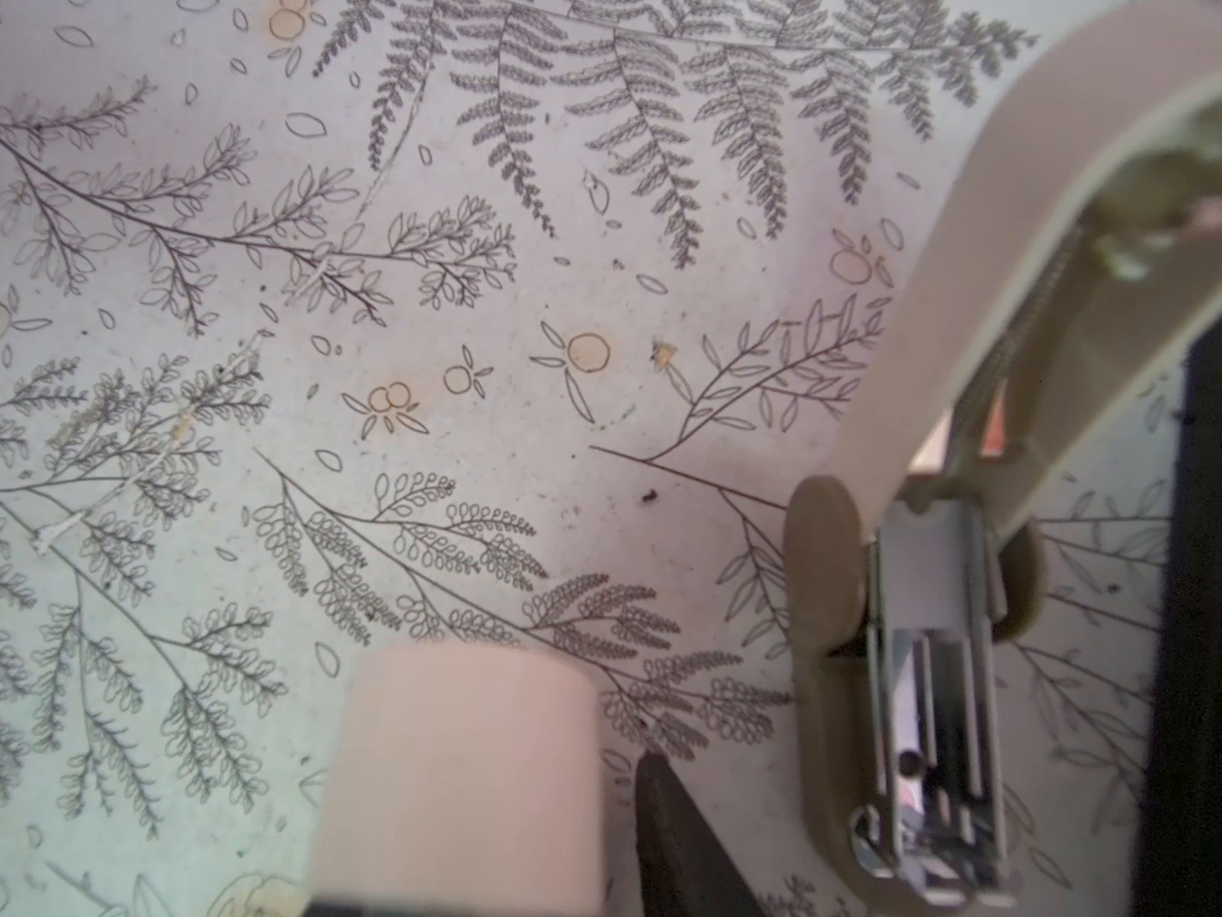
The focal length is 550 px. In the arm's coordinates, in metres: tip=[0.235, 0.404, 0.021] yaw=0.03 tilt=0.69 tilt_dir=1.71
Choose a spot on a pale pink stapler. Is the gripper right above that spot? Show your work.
Pale pink stapler: pixel (942, 646)
Spot straight below the gripper: (530, 776)
Gap right in the image ≈ 0.063 m
Gap up in the image ≈ 0.023 m
Image right, in the arm's axes = (cos(yaw), sin(yaw)) = (cos(0.03), sin(0.03)) = (1.000, 0.030)
Image up, in the arm's axes = (-sin(yaw), cos(yaw)) = (-0.030, 1.000)
Move = gap right * image right + gap up * image up = 0.063 * (1.000, 0.030) + 0.023 * (-0.030, 1.000) = (0.062, 0.025) m
New position = tip + move = (0.235, 0.404) + (0.062, 0.025) = (0.297, 0.429) m
Distance to move = sqrt(0.062^2 + 0.025^2) = 0.067 m
Lined up (within 0.02 m)? 0.067 >= 0.02, so no
